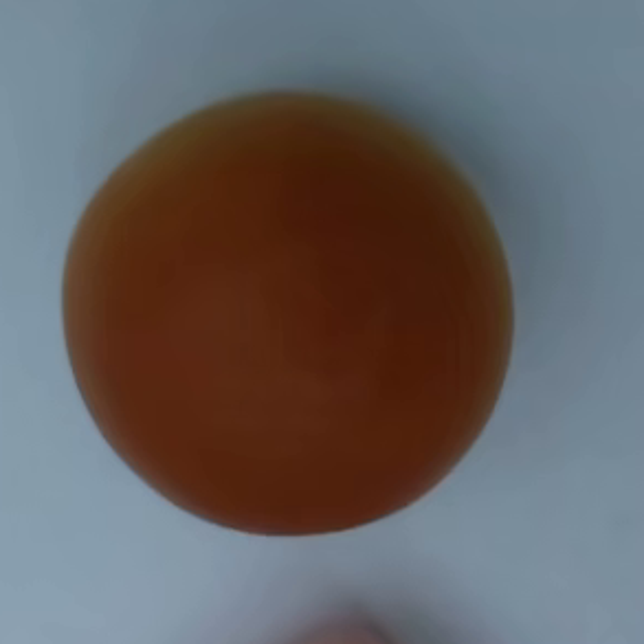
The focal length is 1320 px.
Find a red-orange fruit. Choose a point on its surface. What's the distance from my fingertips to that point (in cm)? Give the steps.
Where the fingertips would meet: at (261, 503), depth ≈ 12.0 cm
Red-orange fruit: at (289, 286), depth ≈ 19.3 cm
Ahead = object depth - fingertip depth = 19.3 - 12.0 = 7.3 cm
Right of the fingertips ≈ 0.7 cm
Down from the fingertips ≈ -1.3 cm
Distance = √(ahead² + right² + down²) = √(7.3² + 0.7² + (-1.3)²) = 7.4 cm
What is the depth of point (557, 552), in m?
0.229
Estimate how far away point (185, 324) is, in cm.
19.4
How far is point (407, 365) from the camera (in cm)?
19.6
